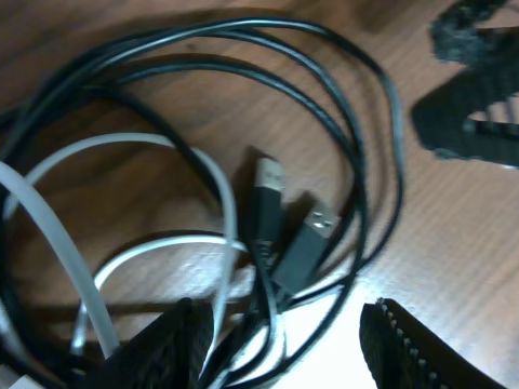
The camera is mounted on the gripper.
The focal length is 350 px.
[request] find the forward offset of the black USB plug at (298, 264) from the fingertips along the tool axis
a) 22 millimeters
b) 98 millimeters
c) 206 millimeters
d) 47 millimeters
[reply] d)
